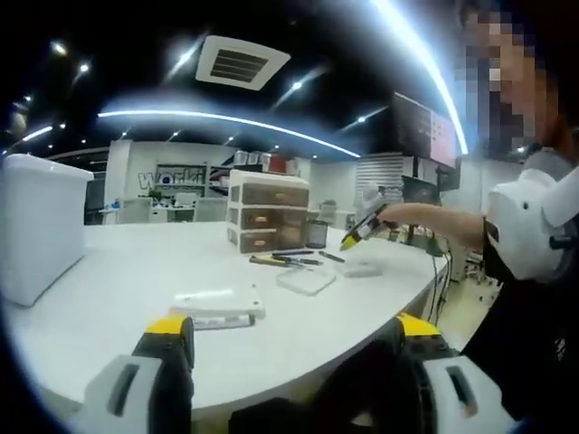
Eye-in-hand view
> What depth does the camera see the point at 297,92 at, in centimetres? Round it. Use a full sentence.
Looking through the camera, the point at 297,92 is about 247 centimetres away.
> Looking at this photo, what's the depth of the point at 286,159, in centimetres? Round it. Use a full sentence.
The point at 286,159 lies at roughly 579 centimetres from the camera.
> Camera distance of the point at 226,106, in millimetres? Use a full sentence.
The camera sees the point at 226,106 at a depth of 2844 millimetres.
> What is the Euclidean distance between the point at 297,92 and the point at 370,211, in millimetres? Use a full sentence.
A straight line from the point at 297,92 to the point at 370,211 would be 2921 millimetres long.
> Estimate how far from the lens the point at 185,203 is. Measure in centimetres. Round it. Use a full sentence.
Along the camera's viewing axis, the point at 185,203 is 330 centimetres out.
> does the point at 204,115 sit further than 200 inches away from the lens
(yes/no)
no
